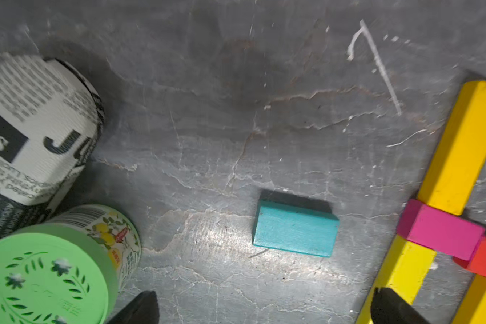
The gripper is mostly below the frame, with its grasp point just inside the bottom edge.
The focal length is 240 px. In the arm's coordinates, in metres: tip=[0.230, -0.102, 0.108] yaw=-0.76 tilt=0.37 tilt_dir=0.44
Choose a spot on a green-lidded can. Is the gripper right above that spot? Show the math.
Green-lidded can: at (47, 280)
Going straight down, the gripper lands at: (248, 222)
Offset right in the picture ~ -0.111 m
Offset up in the picture ~ -0.008 m
Picture right, in the arm's axes = (cos(yaw), sin(yaw)) = (cos(-0.76), sin(-0.76)) = (0.725, -0.689)
Picture up, in the arm's axes = (-sin(yaw), cos(yaw)) = (0.689, 0.725)
Move = offset right * picture right + offset up * picture up = -0.111 * (0.725, -0.689) + (-0.008) * (0.689, 0.725) = (-0.086, 0.071) m
New position = tip + move = (0.230, -0.102) + (-0.086, 0.071) = (0.144, -0.031) m
Distance to move = sqrt((-0.086)**2 + 0.071**2) = 0.112 m
Lined up (within 0.02 m)? 0.112 >= 0.02, so no
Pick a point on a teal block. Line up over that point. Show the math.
Teal block: at (292, 228)
Going straight down, the gripper lands at: (248, 222)
Offset right in the picture ~ 0.030 m
Offset up in the picture ~ 0.000 m
Picture right, in the arm's axes = (cos(yaw), sin(yaw)) = (cos(-0.76), sin(-0.76)) = (0.725, -0.689)
Picture up, in the arm's axes = (-sin(yaw), cos(yaw)) = (0.689, 0.725)
Move = offset right * picture right + offset up * picture up = 0.030 * (0.725, -0.689) + 0.000 * (0.689, 0.725) = (0.022, -0.021) m
New position = tip + move = (0.230, -0.102) + (0.022, -0.021) = (0.252, -0.123) m
Distance to move = sqrt(0.022**2 + (-0.021)**2) = 0.030 m
Lined up already (within 0.02 m)? 0.030 >= 0.02, so no
